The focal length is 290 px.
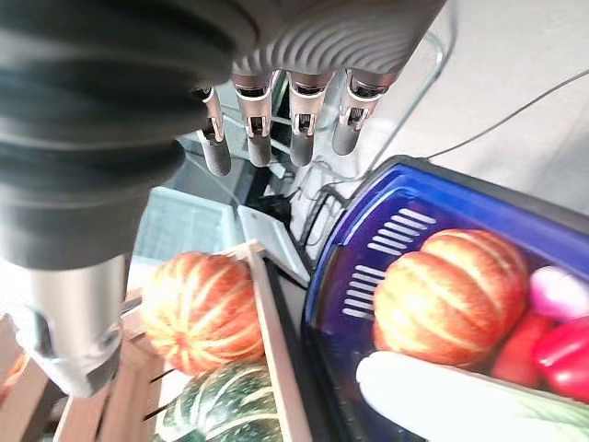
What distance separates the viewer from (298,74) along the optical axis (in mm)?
108

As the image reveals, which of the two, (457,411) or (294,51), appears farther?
(457,411)

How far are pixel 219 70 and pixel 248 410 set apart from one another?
39.0 cm

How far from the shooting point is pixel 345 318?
0.52 metres

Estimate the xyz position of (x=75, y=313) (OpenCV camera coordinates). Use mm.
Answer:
(-45, 17, 66)

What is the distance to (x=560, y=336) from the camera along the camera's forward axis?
1.103ft

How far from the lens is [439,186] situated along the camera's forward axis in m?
0.36

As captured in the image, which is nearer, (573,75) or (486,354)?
(486,354)

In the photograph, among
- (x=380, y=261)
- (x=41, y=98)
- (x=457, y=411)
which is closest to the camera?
(x=41, y=98)

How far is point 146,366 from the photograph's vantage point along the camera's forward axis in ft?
2.17

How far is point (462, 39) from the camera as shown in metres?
0.80

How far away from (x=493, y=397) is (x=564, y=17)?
768 mm

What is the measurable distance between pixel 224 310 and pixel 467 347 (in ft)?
1.12

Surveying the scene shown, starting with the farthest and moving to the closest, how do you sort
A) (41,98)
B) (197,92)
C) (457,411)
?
(457,411) > (197,92) > (41,98)

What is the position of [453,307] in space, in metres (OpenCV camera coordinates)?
(0.217, 0.090, 0.369)

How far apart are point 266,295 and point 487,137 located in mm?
670

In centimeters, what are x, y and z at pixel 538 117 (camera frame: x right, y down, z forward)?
(55.2, -25.0, 62.5)

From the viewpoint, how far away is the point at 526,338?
369 millimetres

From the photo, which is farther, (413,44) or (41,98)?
(413,44)

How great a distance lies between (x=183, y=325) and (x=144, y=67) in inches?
18.64

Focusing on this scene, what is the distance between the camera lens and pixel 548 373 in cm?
32.7

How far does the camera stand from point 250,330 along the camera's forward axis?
48.3 centimetres

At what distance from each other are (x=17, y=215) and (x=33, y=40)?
3.0 centimetres
